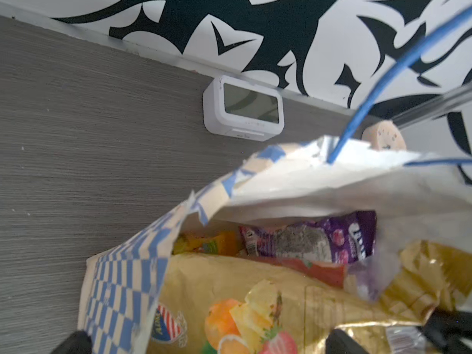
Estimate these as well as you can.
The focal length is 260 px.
**Question:** If this photo were rotated 180 degrees, which side of the purple packet located at <325, 243> would the white digital clock be on: right or left?
**Answer:** Right

**Question:** If this picture were rotated 180 degrees, would the white digital clock end up to the right or left of the purple packet located at <325, 243>?
**Answer:** Right

**Question:** If the image is covered over from the top downward, is the white digital clock hidden before the purple packet located at <325, 243>?
**Answer:** Yes

**Question:** Suppose the purple packet located at <325, 243> were placed in the white digital clock's spot. Would it appear smaller in the camera image than it does now?
**Answer:** Yes

**Question:** If the photo is cropped starting at the lower edge, would the purple packet located at <325, 243> be removed before the white digital clock?
**Answer:** Yes

